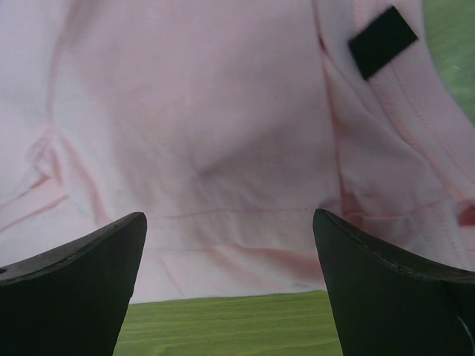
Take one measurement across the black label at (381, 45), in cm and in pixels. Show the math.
Physical size: about 1.6 cm
Edges: (366, 27), (392, 58)
Size in the image = sqrt((392 - 366)^2 + (58 - 27)^2) = 40 px
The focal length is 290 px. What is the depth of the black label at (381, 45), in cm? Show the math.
Distance from the camera = focal length * physical size / size in the image = 290 * 1.6 / 40 = 11.6 cm
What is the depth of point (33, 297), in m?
0.069
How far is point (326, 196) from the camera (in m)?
0.156
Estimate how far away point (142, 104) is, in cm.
16.7
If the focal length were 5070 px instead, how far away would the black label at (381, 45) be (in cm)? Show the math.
Distance from the camera = focal length * physical size / size in the image = 5070 * 1.6 / 40 = 202.8 cm
